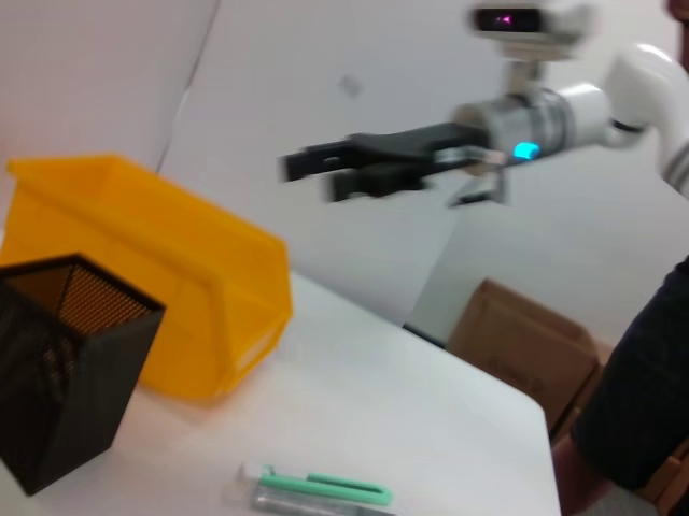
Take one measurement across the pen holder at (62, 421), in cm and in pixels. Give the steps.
Actual size ≈ 12.5 cm
Edges: (82, 258), (82, 463)
Size in the image = 463 - 258 = 205 px
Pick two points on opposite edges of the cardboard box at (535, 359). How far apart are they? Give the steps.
Actual size ≈ 50.0 cm
Edges: (463, 315), (580, 387)
Size in the image = √((580 - 463)² + (387 - 315)²) = 137 px
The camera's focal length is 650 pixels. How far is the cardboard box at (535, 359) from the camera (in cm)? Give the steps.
Depth = focal length · actual size / size in the image = 650 · 50.0 / 137 = 237.2 cm
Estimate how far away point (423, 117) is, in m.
0.825
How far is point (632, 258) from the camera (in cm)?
267.0
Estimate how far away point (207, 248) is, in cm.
58.8
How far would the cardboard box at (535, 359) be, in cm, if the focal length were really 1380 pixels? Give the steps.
Depth = focal length · actual size / size in the image = 1380 · 50.0 / 137 = 503.6 cm
